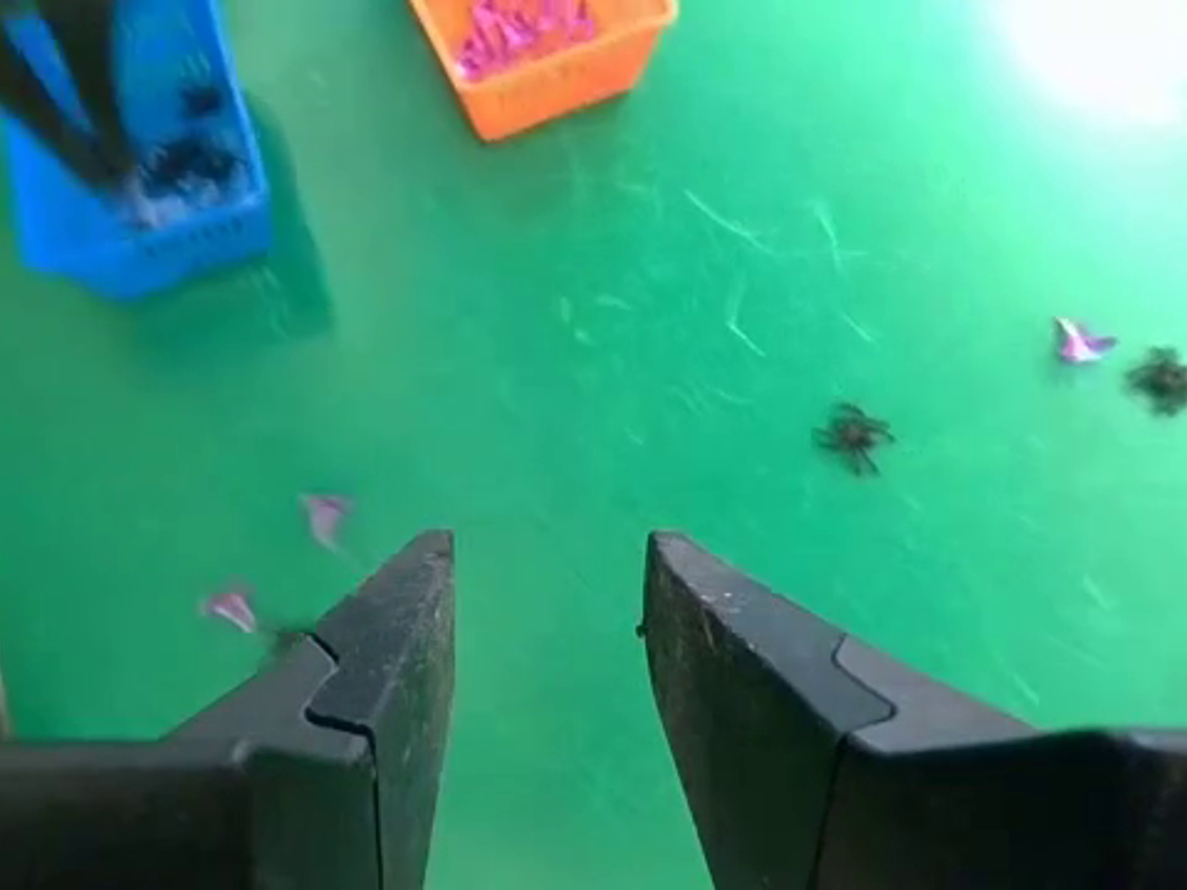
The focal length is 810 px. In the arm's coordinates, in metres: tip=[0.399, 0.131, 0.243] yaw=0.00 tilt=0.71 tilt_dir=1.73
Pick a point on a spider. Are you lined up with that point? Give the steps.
Spider: pixel (1168, 381)
Spot straight below the gripper: (596, 680)
Gap right in the picture: about 0.263 m
Gap up in the picture: about 0.129 m
Picture right, in the arm's axes = (cos(yaw), sin(yaw)) = (cos(0.00), sin(0.00)) = (1.000, 0.000)
Picture up, in the arm's axes = (-sin(yaw), cos(yaw)) = (0.000, 1.000)
Move = gap right * picture right + gap up * picture up = 0.263 * (1.000, 0.000) + 0.129 * (0.000, 1.000) = (0.263, 0.129) m
Goal = tip + move = (0.399, 0.131) + (0.263, 0.129) = (0.662, 0.260) m
Length of the move = sqrt(0.263^2 + 0.129^2) = 0.293 m
Lined up (within 0.02 m)? 0.293 >= 0.02, so no
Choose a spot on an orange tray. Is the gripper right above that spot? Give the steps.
Orange tray: pixel (589, 72)
Spot straight below the gripper: (596, 680)
Gap right in the picture: about 0.010 m
Gap up in the picture: about 0.286 m
Picture right, in the arm's axes = (cos(yaw), sin(yaw)) = (cos(0.00), sin(0.00)) = (1.000, 0.000)
Picture up, in the arm's axes = (-sin(yaw), cos(yaw)) = (0.000, 1.000)
Move = gap right * picture right + gap up * picture up = 0.010 * (1.000, 0.000) + 0.286 * (0.000, 1.000) = (0.010, 0.286) m
Goal = tip + move = (0.399, 0.131) + (0.010, 0.286) = (0.409, 0.417) m
Length of the move = sqrt(0.010^2 + 0.286^2) = 0.286 m
Lined up (within 0.02 m)? 0.286 >= 0.02, so no
